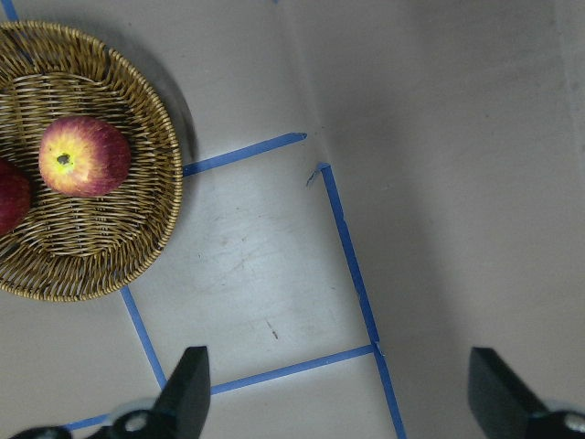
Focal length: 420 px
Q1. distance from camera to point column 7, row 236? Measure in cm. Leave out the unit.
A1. 41.5

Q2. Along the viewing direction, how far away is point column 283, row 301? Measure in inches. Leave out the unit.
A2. 17.3

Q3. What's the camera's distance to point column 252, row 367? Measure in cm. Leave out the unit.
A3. 45.6

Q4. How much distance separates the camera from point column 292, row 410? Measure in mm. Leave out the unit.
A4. 466

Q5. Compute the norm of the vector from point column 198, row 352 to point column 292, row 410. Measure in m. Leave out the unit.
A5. 0.364

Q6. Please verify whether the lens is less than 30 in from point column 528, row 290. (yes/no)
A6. yes

